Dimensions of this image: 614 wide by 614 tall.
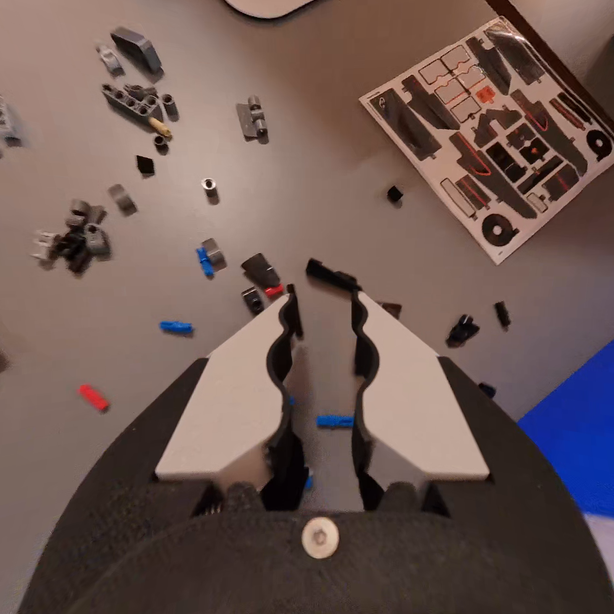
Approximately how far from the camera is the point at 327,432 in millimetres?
169

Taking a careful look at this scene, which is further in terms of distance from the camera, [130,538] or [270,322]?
[270,322]

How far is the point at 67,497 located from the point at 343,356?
0.154 metres

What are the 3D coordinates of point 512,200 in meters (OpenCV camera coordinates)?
(0.149, -0.074, 0.218)

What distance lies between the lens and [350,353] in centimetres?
18.1

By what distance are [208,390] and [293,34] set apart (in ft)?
0.851

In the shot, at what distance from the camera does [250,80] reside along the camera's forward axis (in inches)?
8.59

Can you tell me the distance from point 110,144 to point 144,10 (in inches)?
3.98

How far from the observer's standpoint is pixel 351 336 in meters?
0.184

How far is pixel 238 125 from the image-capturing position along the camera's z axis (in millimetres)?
209

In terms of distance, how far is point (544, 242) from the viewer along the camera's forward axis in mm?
214

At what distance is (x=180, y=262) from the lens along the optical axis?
0.184 meters

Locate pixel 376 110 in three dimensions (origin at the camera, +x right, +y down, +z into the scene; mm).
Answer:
(50, -135, 223)

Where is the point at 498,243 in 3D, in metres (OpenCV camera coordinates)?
(0.133, -0.042, 0.209)

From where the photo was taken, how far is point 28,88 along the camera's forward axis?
0.199 metres

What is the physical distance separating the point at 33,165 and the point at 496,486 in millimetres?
258

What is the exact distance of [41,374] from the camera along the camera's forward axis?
16.3 cm

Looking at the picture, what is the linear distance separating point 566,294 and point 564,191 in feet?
0.259

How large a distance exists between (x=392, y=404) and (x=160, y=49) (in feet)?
0.859
